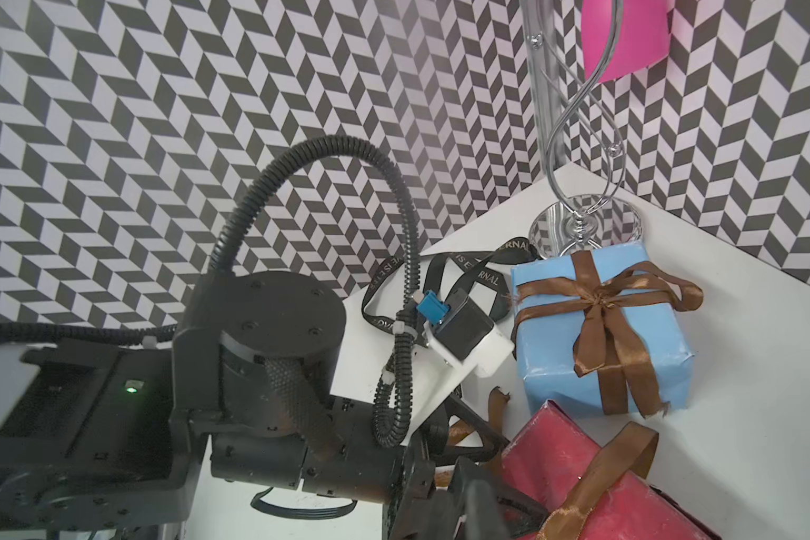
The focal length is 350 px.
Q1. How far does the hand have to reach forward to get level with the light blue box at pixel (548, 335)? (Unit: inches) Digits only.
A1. 8.2

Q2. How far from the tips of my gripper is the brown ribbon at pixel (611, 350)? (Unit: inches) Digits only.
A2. 9.5

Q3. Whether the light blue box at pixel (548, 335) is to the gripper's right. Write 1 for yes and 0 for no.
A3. 1

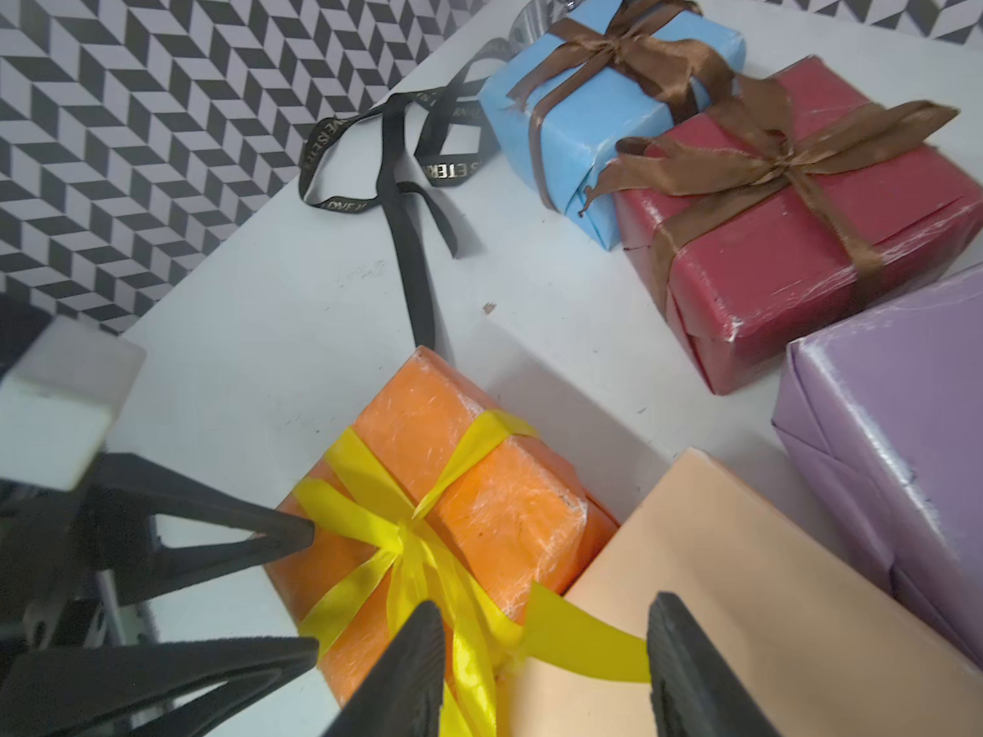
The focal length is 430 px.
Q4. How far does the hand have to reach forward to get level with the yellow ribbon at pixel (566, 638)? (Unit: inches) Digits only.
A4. 1.8

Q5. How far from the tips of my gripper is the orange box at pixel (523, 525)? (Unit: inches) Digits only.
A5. 3.9

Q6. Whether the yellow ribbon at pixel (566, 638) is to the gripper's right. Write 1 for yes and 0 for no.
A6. 1

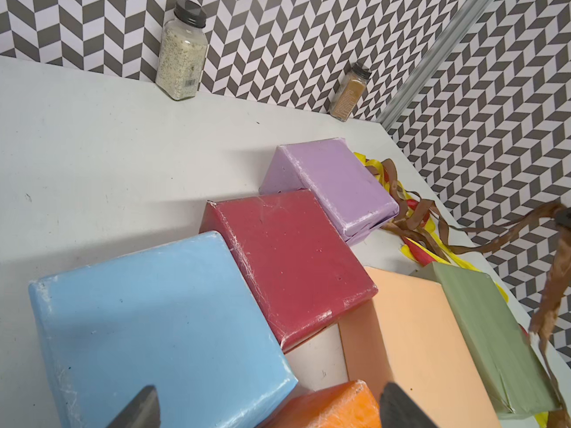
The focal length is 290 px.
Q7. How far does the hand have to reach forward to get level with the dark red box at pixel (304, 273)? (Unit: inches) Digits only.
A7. 6.4

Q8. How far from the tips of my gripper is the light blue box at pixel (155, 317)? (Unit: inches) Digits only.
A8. 4.8

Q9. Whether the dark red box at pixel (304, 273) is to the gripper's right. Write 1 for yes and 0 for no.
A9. 1

